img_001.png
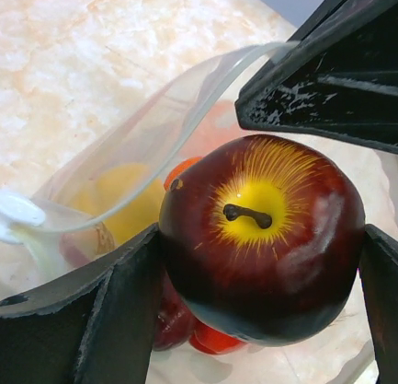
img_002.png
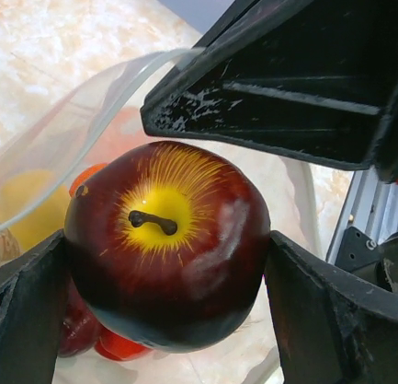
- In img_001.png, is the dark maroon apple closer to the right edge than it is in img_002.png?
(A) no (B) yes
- B
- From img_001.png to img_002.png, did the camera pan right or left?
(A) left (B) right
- B
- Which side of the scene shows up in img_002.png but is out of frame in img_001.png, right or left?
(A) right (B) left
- A
